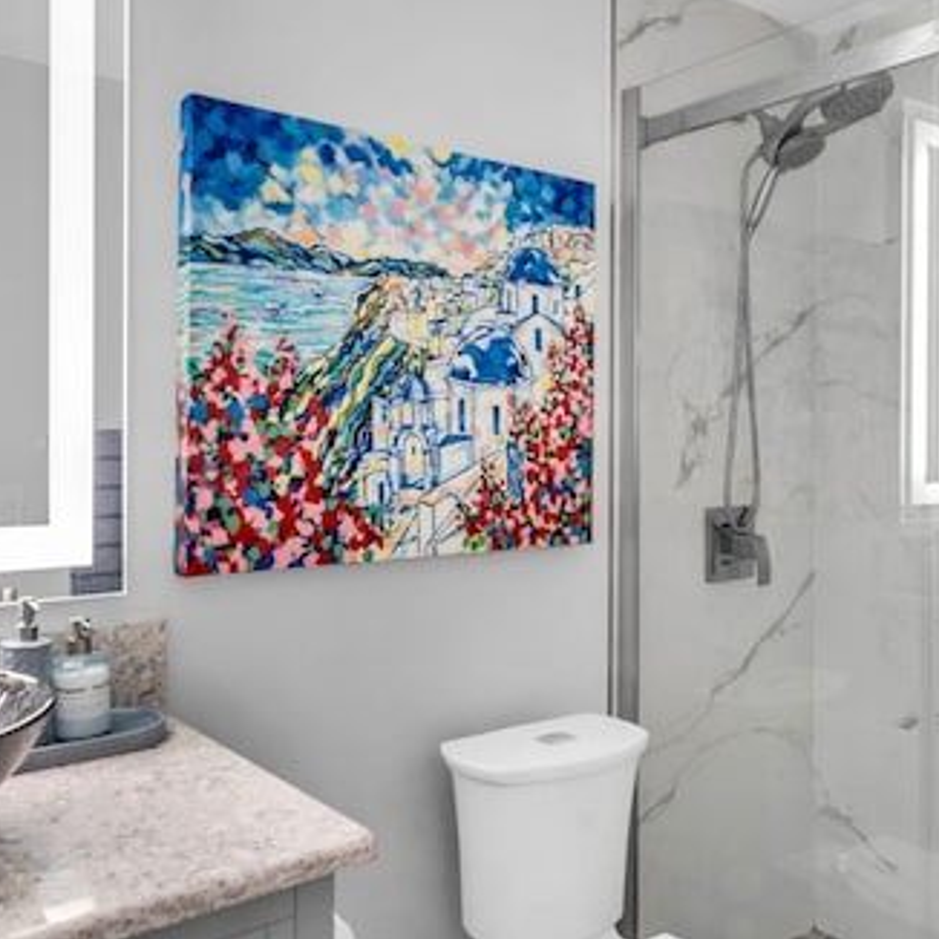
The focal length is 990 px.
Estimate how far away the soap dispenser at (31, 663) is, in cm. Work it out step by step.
Edges: (38, 608), (38, 741)
Real size ≈ 18.1 cm
Size in the image = 741 − 608 = 133 px
Distance = focal length × real size ÷ size in the image = 990 × 18.1 ÷ 133 = 134.7 cm
